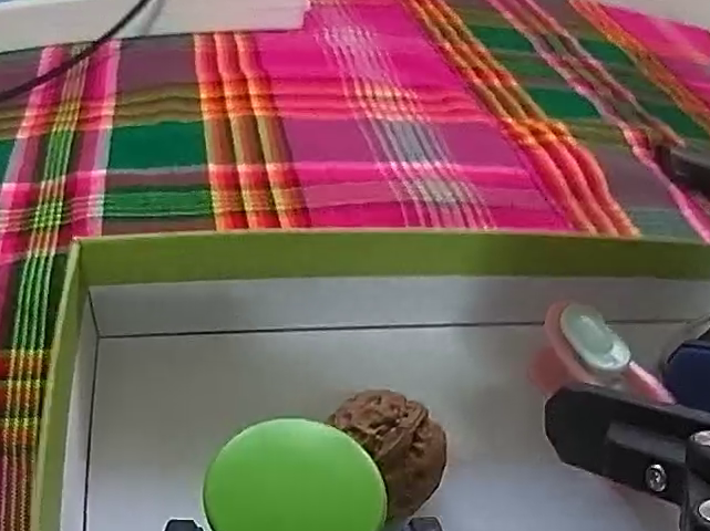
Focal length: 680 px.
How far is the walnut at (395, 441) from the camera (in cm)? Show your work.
Actual size ≈ 2.7 cm
Edge pixels: (364, 391), (429, 497)
Size in pixels = sqrt((429 - 364)^2 + (497 - 391)^2) = 124 px
Distance = focal length * actual size / size in pixels = 680 * 2.7 / 124 = 14.8 cm
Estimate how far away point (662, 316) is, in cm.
19.8
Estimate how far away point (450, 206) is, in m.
0.23
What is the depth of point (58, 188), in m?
0.22
